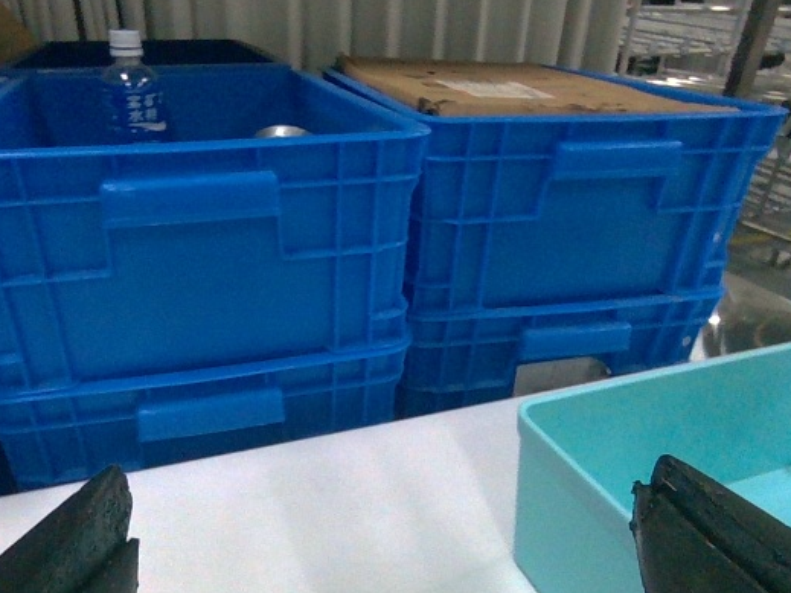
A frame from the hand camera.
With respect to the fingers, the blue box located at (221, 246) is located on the left.
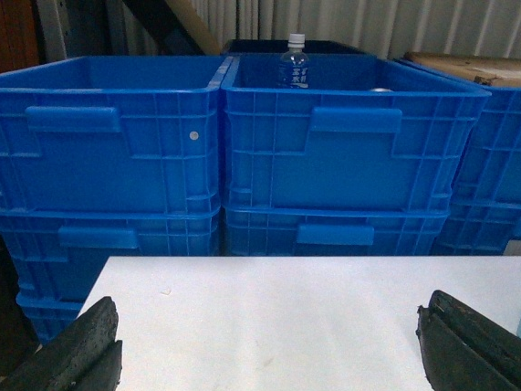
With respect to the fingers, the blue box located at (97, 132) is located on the left.
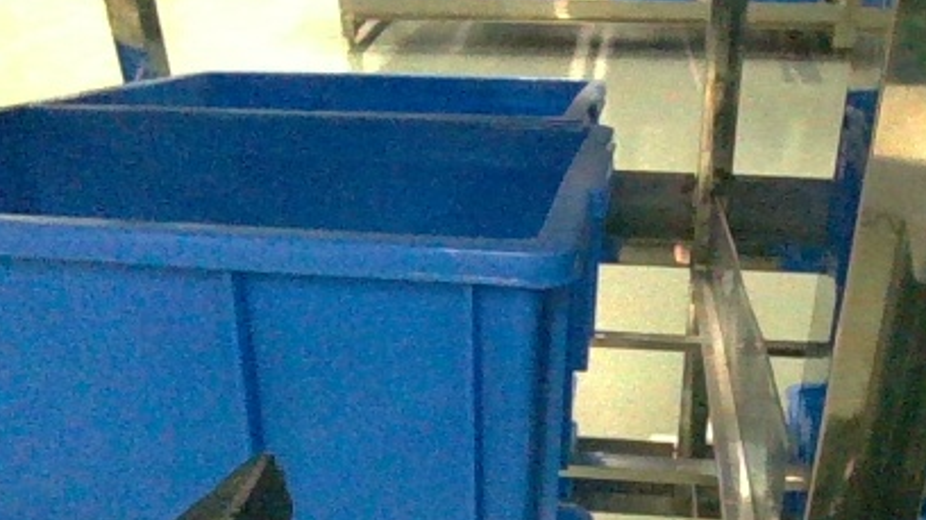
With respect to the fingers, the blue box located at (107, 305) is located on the left.
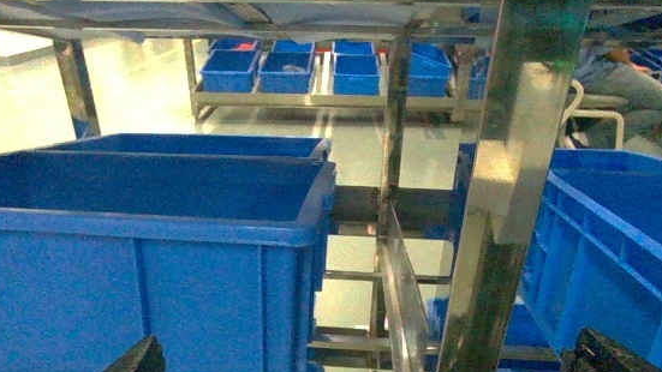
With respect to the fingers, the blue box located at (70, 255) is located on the left.
